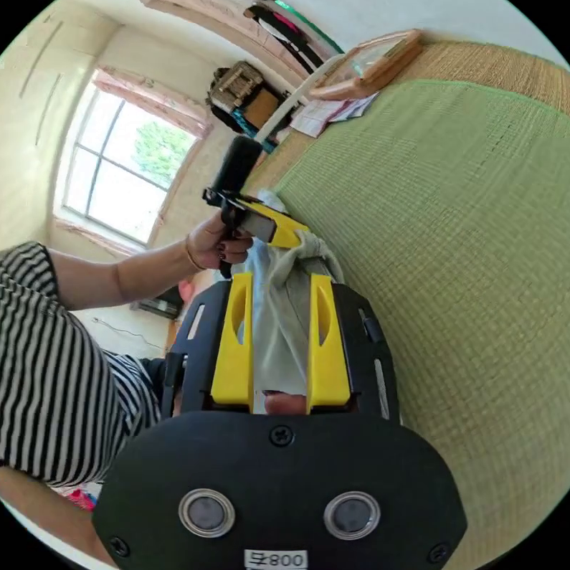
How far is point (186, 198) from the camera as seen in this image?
2277mm

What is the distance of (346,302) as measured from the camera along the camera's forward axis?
0.314ft

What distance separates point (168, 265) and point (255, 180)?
46.3 cm

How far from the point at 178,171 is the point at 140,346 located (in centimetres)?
256.6

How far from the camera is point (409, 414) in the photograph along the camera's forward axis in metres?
0.119

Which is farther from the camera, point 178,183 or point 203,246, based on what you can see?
point 178,183

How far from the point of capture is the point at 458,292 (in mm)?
125

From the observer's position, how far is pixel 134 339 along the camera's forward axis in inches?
98.42

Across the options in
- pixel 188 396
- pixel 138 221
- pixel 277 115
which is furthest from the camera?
pixel 138 221

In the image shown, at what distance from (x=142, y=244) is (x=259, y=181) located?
2953 millimetres

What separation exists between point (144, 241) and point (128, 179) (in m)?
0.988

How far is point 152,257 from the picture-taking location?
309mm

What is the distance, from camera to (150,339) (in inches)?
106.16

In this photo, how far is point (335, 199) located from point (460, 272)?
8.28 inches

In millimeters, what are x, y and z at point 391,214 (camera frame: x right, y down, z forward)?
(121, -79, 200)

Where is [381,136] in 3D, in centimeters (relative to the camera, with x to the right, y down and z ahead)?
(15.6, -23.8, 24.8)

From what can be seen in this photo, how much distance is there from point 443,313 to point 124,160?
323.3 cm

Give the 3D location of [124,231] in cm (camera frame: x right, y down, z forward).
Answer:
(-248.8, -82.2, 244.1)

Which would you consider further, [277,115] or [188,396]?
[277,115]

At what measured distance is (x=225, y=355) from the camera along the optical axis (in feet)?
0.233

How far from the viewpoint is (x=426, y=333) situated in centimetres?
13.7

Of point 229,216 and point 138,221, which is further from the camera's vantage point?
point 138,221

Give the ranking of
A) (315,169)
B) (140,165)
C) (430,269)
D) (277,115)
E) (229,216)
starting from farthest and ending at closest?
(140,165)
(277,115)
(315,169)
(229,216)
(430,269)
